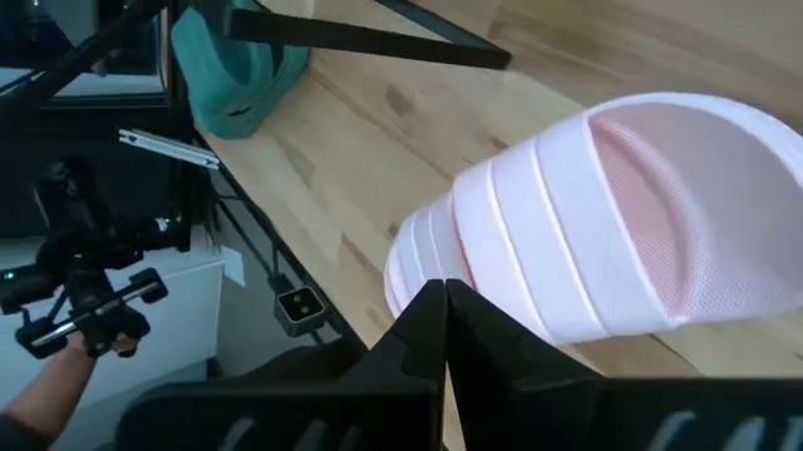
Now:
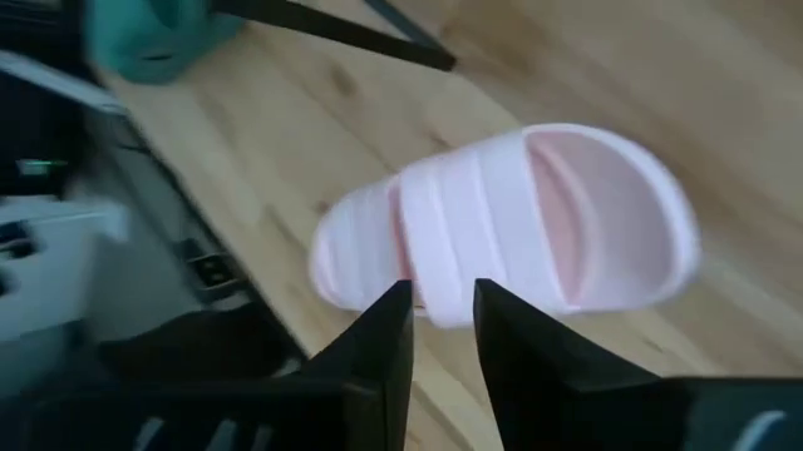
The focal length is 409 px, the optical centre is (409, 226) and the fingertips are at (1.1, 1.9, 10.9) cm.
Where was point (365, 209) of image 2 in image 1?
[427, 224]
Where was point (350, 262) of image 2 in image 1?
[419, 280]
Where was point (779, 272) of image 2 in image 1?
out of view
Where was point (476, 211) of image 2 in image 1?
[538, 210]
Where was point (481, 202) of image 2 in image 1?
[543, 199]
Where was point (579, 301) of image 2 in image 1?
[685, 310]
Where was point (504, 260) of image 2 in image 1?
[577, 266]
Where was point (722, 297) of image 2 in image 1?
out of view
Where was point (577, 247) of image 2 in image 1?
[679, 246]
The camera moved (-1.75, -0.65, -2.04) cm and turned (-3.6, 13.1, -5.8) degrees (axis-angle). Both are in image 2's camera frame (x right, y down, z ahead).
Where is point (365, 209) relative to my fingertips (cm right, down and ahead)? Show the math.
Match in image 1: (427, 224)
Lens distortion: small
With the camera's turn undone = (427, 224) rotated by (3.6, -13.1, 5.8) degrees = (334, 195)
Shift in x = 334 - 365 = -31 px
Pixels from centre = 334 - 409 = -75 px
Depth = (focal length × move right - pixels from centre × move ahead) / shift = (409 × (-1.75) - (-75) × (-2.04)) / (-31) = (-715.75 - 153) / (-31) = -868.75 / (-31) = 28.0 cm
Right of the camera = (x - centre x) × depth / focal length = (365 - 409) × 28.0 / 409 = -3.0 cm
Down from the camera = (y - centre y) × depth / focal length = (209 - 226) × 28.0 / 409 = -1.2 cm
Offset = (right, down, depth) - fingertips = (-3.0, -1.2, 28.0) - (1.1, 1.9, 10.9) = (-4.1, -3.1, 17.1) cm
Would the fingertips close on that exact spot? no
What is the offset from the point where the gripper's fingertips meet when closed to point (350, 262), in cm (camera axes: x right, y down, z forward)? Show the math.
Match in image 1: (419, 280)
Lens distortion: small
With the camera's turn undone = (419, 280) rotated by (3.6, -13.1, 5.8) degrees = (320, 251)
Shift in x = 320 - 350 = -30 px
Pixels from centre = 320 - 409 = -89 px
Depth = (focal length × move right - pixels from centre × move ahead) / shift = (409 × (-1.75) - (-89) × (-2.04)) / (-30) = (-715.75 - 181.56) / (-30) = -897.31 / (-30) = 29.9 cm
Right of the camera = (x - centre x) × depth / focal length = (350 - 409) × 29.9 / 409 = -4.3 cm
Down from the camera = (y - centre y) × depth / focal length = (262 - 226) × 29.9 / 409 = 2.6 cm
Offset = (right, down, depth) - fingertips = (-4.3, 2.6, 29.9) - (1.1, 1.9, 10.9) = (-5.4, 0.7, 19.0) cm
Would the fingertips close on that exact spot? no
